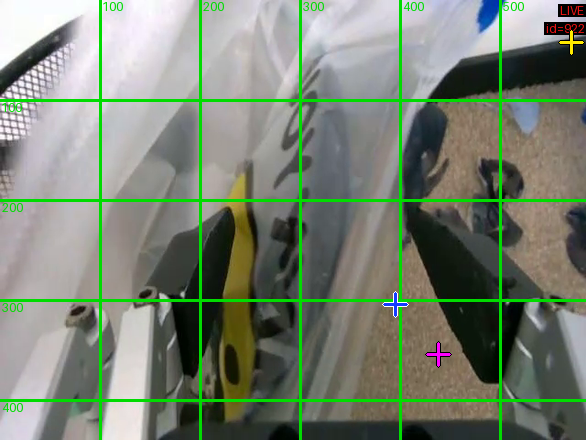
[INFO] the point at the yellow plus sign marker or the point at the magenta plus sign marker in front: the point at the magenta plus sign marker
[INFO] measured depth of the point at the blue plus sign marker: 366 millimetres
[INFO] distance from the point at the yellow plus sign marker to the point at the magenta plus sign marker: 365 millimetres
